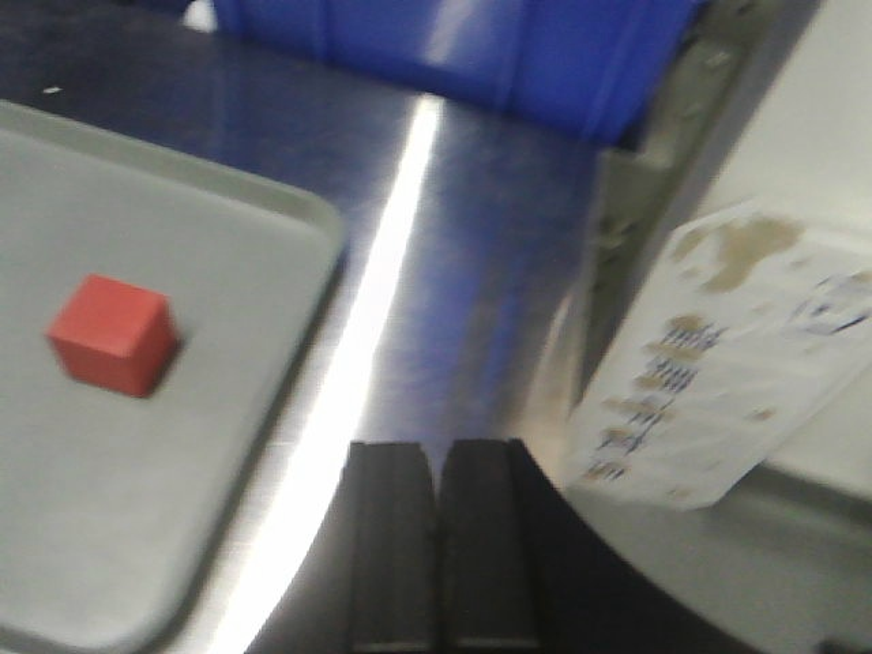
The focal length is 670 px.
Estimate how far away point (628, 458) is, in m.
1.034
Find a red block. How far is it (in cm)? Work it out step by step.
Pixel: (113, 337)
Opposite edges: (57, 316), (171, 354)
Apparent span = sqrt((171 - 57)**2 + (354 - 316)**2) = 120 px
Actual span ~ 5.1 cm
Depth = focal length * actual span / apparent span = 670 * 5.1 / 120 = 28.5 cm
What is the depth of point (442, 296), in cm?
37.1
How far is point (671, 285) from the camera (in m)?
0.746
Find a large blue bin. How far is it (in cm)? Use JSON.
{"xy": [574, 67], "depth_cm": 41.8}
